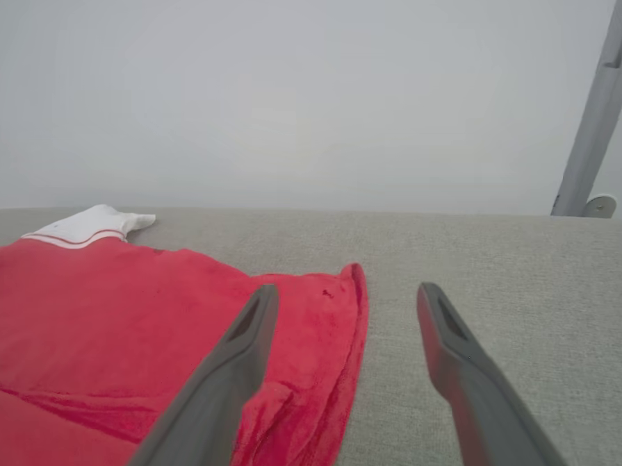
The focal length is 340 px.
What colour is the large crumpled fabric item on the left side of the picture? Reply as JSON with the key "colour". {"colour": "red"}
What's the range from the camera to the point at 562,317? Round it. ~23 centimeters
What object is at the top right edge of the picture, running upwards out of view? A slanted grey pole
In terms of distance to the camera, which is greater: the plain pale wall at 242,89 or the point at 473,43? the plain pale wall at 242,89
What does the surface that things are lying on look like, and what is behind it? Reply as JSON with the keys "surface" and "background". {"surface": "flat grey surface", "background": "plain pale wall"}
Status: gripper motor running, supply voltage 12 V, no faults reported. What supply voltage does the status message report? The reported supply voltage is 12 V.
